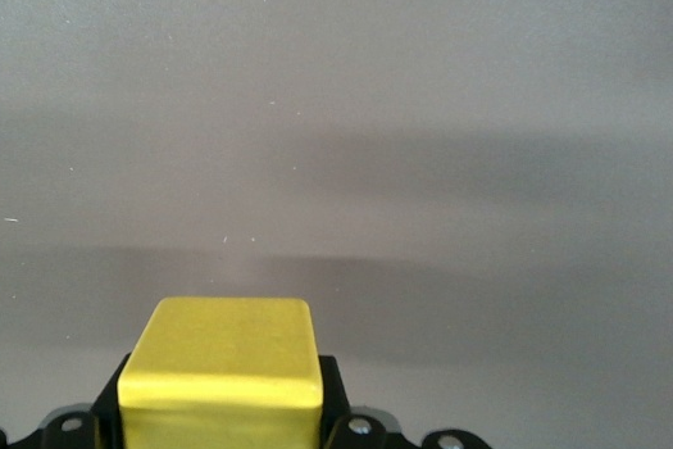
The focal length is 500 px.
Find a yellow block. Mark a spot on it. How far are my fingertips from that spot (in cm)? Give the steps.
Where the fingertips would meet: pixel (233, 382), depth ≈ 16.4 cm
Yellow block: pixel (221, 380), depth ≈ 12.3 cm
Ahead = object depth - fingertip depth = 12.3 - 16.4 = -4.1 cm
Right of the fingertips ≈ 0.0 cm
Down from the fingertips ≈ -1.5 cm
Straight-line distance = √(ahead² + right² + down²) = √((-4.1)² + 0.0² + (-1.5)²) = 4.4 cm
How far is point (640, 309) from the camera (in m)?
0.25
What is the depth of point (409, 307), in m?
0.25
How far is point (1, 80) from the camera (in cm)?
22.9
